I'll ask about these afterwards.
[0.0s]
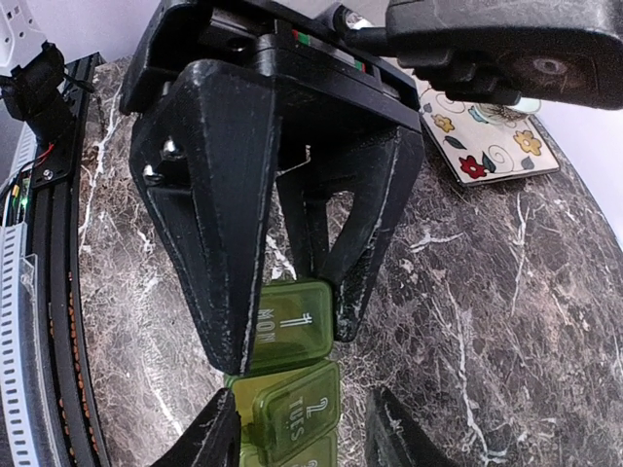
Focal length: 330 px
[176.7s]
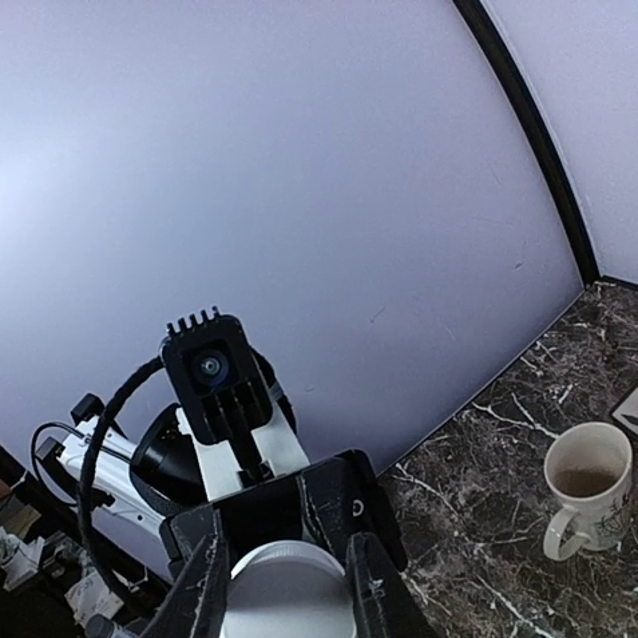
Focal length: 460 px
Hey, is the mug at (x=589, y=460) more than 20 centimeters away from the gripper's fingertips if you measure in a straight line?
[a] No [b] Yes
b
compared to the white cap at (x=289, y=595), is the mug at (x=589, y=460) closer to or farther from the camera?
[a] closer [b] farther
b
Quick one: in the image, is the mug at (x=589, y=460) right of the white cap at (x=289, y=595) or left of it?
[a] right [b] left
a
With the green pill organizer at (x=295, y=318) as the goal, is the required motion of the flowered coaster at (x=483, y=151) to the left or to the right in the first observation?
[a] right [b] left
b
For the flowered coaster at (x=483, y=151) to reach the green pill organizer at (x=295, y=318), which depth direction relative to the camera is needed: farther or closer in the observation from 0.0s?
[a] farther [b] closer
b
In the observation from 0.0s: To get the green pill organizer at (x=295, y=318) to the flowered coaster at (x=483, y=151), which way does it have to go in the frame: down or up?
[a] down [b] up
b
